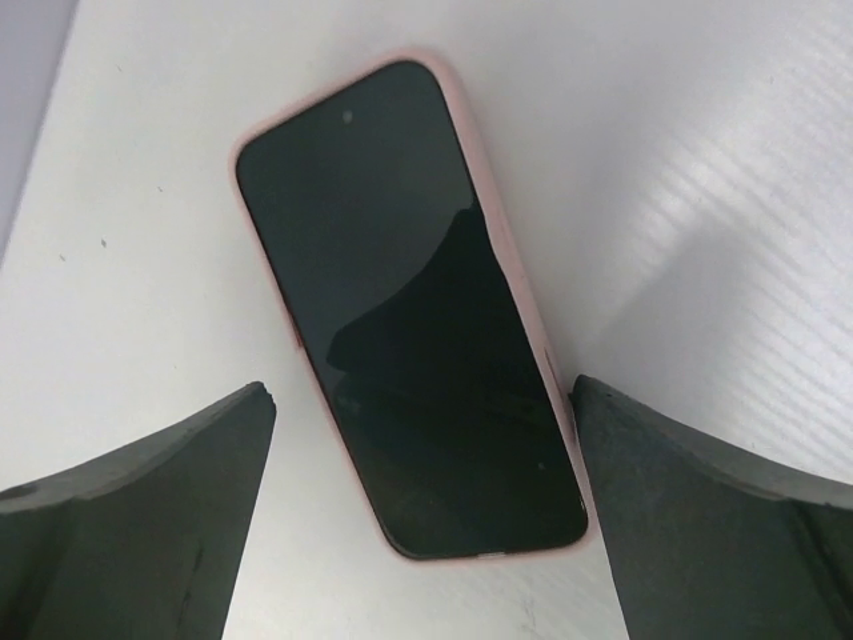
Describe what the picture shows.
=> A phone in a pink case lies screen up with its display dark on a white surface, between two dark gripper fingers.
Camera-to-pink-cased phone at (407, 307) range (cm)? Leave out the unit.
=> 15.1
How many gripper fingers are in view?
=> Two gripper fingers are in view.
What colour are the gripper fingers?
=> The gripper fingers are dark grey, close to black.
How far left or right should I steer the arm to line up with the pink-cased phone at (407, 307) (cm)?
=> left: 0.5
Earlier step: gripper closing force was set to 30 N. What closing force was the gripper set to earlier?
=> The gripper closing force was set to 30 N.
